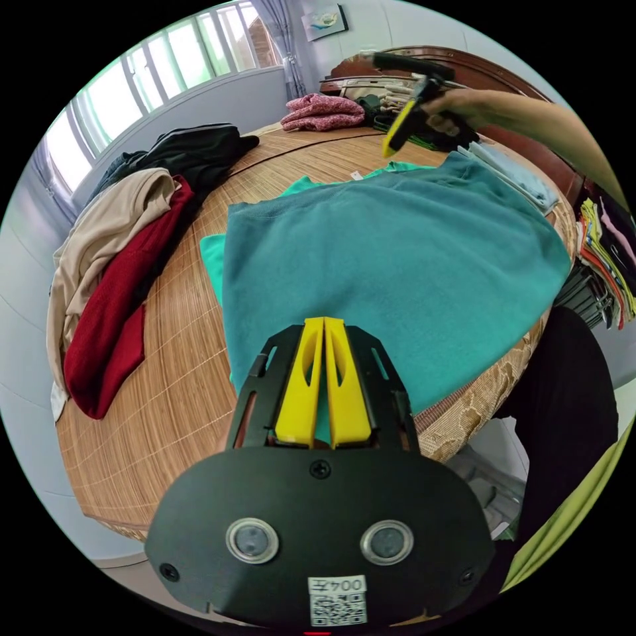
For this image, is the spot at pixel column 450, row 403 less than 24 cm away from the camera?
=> Yes.
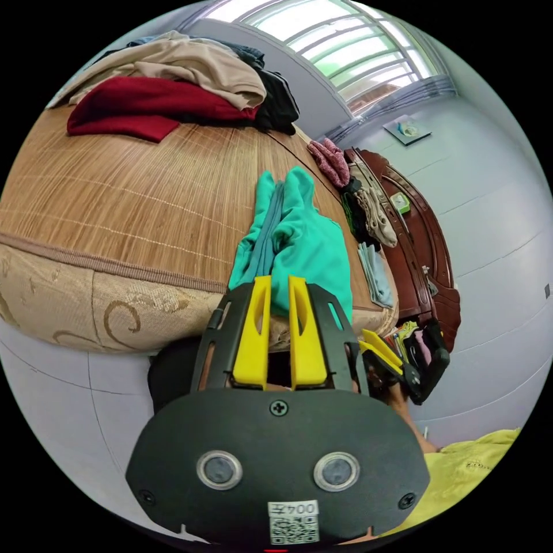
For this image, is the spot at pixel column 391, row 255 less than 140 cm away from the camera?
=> Yes.
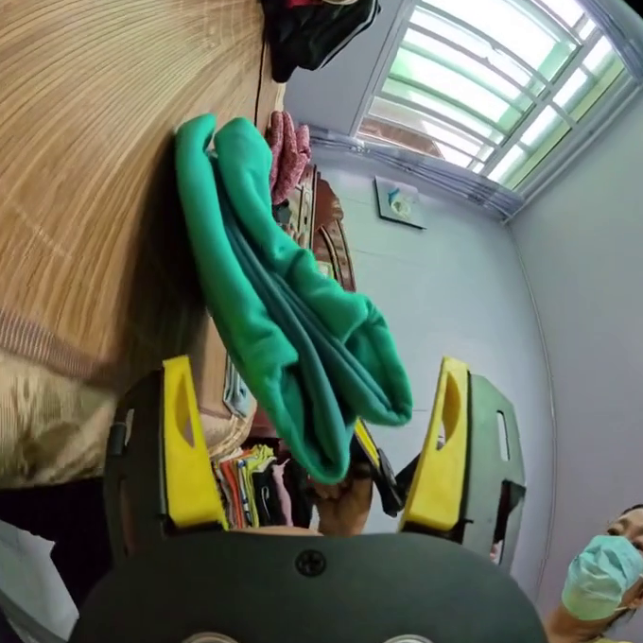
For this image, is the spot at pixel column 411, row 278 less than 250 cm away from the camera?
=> Yes.
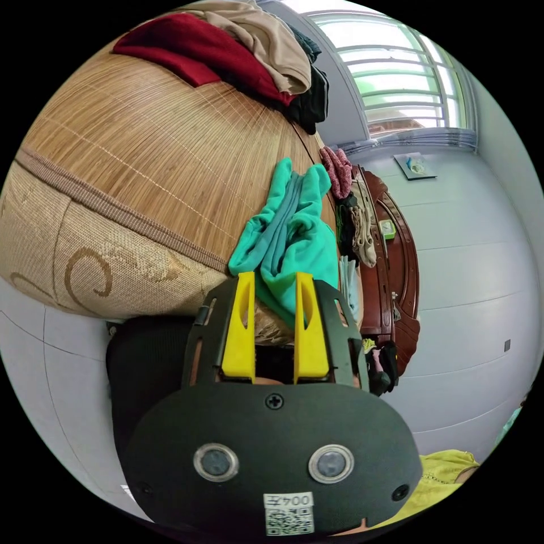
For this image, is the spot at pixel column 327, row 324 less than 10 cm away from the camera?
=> Yes.
